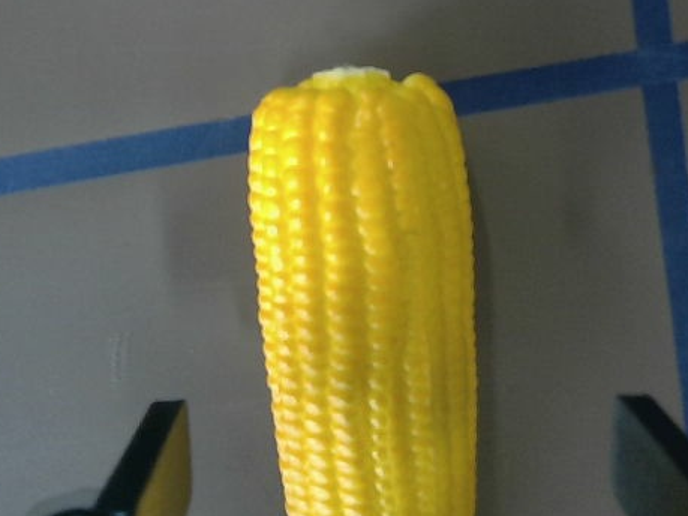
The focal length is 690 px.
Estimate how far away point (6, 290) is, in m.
0.191
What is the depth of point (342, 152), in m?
0.143
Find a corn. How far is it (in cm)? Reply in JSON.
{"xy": [358, 200], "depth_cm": 14.4}
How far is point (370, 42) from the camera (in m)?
0.185
